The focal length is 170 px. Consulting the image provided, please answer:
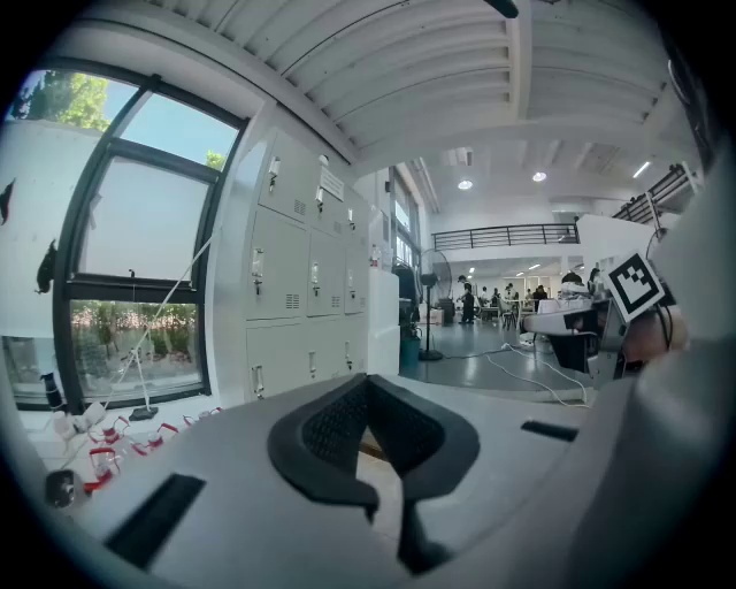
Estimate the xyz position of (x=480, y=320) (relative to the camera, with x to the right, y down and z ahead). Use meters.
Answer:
(3.461, 0.871, 4.675)

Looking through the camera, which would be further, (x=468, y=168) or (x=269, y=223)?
(x=468, y=168)

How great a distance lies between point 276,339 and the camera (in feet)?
2.145

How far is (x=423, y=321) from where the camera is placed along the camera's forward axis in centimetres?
451.2

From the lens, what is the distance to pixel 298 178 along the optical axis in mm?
742

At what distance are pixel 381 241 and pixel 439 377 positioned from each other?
4.946ft

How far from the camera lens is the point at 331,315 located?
37.37 inches

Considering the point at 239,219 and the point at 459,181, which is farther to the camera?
the point at 459,181

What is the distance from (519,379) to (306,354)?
6.334 feet

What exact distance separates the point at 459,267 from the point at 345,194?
5796 millimetres

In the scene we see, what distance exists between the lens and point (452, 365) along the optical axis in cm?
183.2

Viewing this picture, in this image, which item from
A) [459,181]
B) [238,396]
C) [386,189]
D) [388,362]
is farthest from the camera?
[459,181]

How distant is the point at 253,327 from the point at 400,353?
1.738 m

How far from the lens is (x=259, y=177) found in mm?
568

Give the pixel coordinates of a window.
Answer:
(127, 265)

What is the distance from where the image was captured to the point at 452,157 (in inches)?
164.21

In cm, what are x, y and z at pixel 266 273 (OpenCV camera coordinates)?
(-39.1, -7.3, 62.5)

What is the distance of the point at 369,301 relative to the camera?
1329mm
